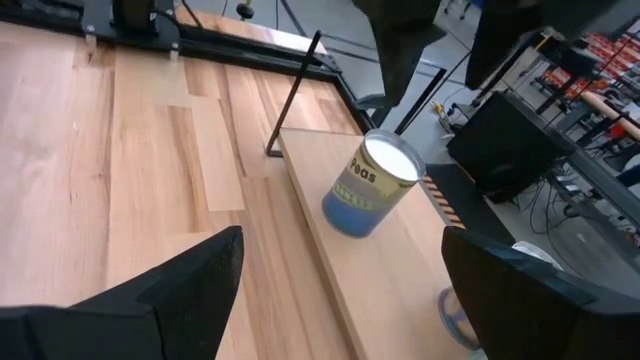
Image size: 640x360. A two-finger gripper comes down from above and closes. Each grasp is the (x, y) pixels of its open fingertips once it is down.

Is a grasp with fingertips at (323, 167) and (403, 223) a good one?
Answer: No

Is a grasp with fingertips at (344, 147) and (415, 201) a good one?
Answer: Yes

